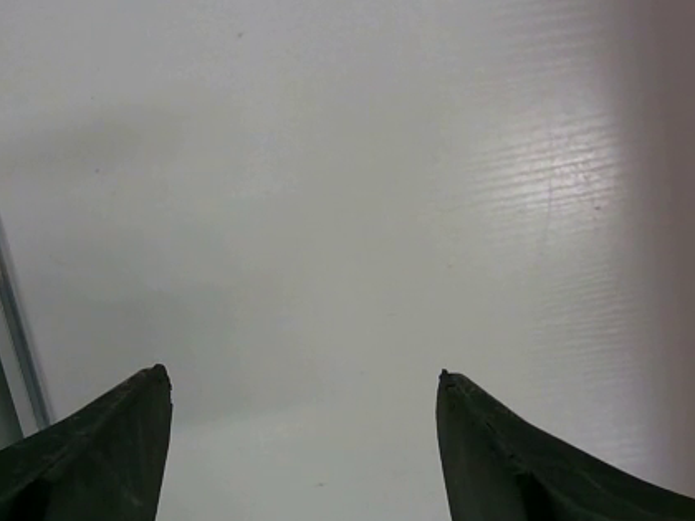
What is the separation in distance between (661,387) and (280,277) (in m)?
0.189

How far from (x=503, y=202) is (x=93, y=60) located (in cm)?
19.8

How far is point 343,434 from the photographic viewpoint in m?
0.316

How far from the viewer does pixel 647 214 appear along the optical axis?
0.298 meters

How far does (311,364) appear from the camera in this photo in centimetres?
31.3

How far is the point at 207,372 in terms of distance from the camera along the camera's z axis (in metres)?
0.315

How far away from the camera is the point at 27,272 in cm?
31.2

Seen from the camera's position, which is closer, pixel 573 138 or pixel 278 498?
pixel 573 138

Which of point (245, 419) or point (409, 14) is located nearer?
point (409, 14)

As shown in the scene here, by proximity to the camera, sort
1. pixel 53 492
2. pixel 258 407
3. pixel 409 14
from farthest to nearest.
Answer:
pixel 258 407
pixel 409 14
pixel 53 492

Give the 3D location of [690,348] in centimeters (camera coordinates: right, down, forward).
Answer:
(16.2, 4.2, 30.4)

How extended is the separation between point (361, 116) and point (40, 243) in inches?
6.50

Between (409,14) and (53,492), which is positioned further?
(409,14)

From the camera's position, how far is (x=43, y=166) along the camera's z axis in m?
0.306

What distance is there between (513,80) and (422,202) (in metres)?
0.066

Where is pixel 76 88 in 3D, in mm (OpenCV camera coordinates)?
(-125, -79, 301)

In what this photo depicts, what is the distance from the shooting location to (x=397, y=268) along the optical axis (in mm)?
305

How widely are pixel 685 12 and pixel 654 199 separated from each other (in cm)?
8.0

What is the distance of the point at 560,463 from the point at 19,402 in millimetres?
308

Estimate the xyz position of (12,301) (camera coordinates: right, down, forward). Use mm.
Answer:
(-166, 21, 316)

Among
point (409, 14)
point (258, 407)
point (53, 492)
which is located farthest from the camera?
point (258, 407)

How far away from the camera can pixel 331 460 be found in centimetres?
31.8

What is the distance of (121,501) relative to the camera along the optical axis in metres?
0.108
